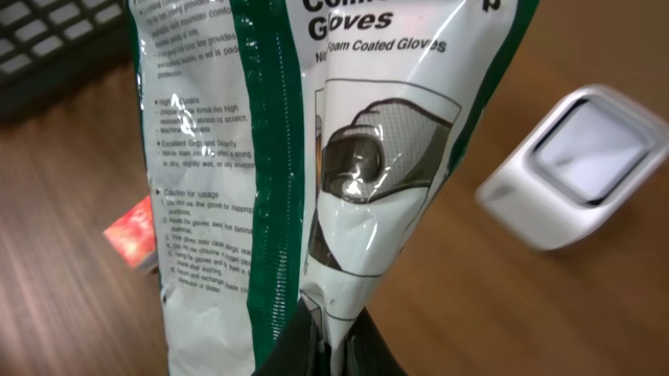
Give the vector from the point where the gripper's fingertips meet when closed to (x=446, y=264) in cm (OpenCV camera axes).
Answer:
(11.2, 4.1, 23.4)

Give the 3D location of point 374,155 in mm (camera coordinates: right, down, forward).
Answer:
(9, -7, 70)

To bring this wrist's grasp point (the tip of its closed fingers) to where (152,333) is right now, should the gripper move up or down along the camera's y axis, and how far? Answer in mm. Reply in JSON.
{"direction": "down", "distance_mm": 99}

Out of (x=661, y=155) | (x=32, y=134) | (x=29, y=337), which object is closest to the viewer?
(x=661, y=155)

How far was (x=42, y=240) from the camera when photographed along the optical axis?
1.111 ft

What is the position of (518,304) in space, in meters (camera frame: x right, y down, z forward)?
(0.176, 0.110, 0.315)

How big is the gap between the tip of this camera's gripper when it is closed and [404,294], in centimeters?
24.3

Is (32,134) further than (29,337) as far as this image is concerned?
Yes

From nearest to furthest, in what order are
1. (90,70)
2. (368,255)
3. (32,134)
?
(368,255), (32,134), (90,70)

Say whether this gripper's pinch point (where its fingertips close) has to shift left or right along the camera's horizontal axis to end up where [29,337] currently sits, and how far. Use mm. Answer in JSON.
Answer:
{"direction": "left", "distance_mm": 275}

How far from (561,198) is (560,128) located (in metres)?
0.06

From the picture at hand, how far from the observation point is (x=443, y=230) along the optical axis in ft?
1.12

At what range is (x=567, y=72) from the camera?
16.13 inches

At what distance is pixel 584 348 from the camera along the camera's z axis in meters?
0.30

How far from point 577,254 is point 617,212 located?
0.225ft

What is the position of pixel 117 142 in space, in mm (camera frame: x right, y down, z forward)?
(-241, -50, 379)

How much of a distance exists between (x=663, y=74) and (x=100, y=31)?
0.67 meters

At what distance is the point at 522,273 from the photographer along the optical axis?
1.068 feet

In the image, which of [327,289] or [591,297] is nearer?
[327,289]

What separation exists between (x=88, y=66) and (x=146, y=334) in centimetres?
33.1

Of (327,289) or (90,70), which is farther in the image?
(90,70)

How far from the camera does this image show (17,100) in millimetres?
388

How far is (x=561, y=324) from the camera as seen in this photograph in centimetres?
30.8

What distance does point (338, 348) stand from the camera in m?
0.07

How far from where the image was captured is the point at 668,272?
1.069ft

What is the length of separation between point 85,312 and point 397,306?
0.29 metres

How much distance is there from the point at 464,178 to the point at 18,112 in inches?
20.35
